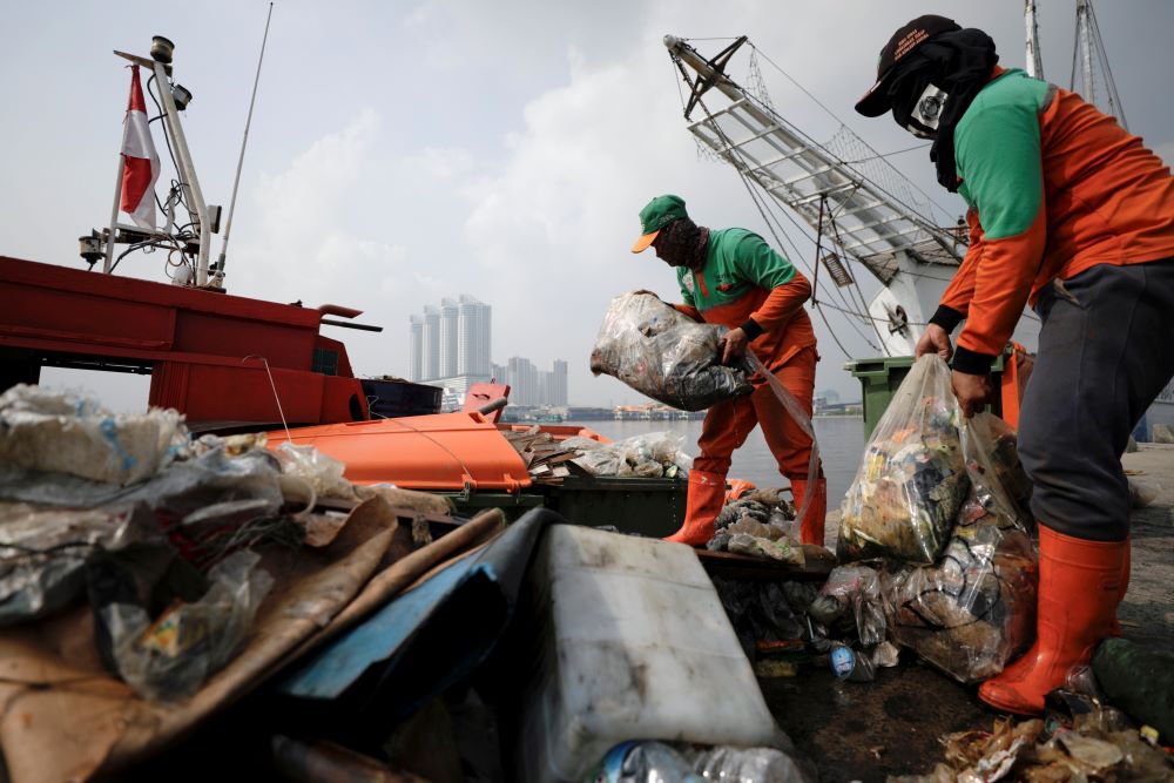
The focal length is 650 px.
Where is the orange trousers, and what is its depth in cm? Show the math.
Pixel: (766, 414)
Endpoints: (695, 470), (814, 385)
Apparent size = sqrt((814 - 695)^2 + (470 - 385)^2) = 146 px
Actual size ≈ 52.3 cm
Distance from the camera = focal length * actual size / apparent size = 650 * 52.3 / 146 = 232.8 cm
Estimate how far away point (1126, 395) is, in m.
1.365
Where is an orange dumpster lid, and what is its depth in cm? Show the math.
Pixel: (420, 451)
Endpoints: (268, 437), (524, 463)
Apparent size = sqrt((524 - 268)^2 + (463 - 437)^2) = 257 px
Actual size ≈ 92.0 cm
Distance from the camera = focal length * actual size / apparent size = 650 * 92.0 / 257 = 232.7 cm
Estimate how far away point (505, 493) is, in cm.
227.9
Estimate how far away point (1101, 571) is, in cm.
135.2
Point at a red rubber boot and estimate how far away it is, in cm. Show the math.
Pixel: (1063, 619)
Endpoints: (1016, 710), (1100, 541)
Apparent size = sqrt((1100 - 1016)^2 + (710 - 541)^2) = 189 px
Actual size ≈ 39.7 cm
Distance from the camera = focal length * actual size / apparent size = 650 * 39.7 / 189 = 136.5 cm
